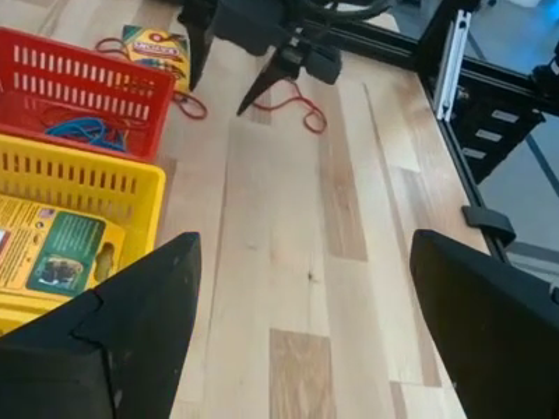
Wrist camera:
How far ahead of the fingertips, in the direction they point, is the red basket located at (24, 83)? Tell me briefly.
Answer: Around 29.6 centimetres forward.
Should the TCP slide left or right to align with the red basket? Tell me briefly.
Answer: Easy: left.
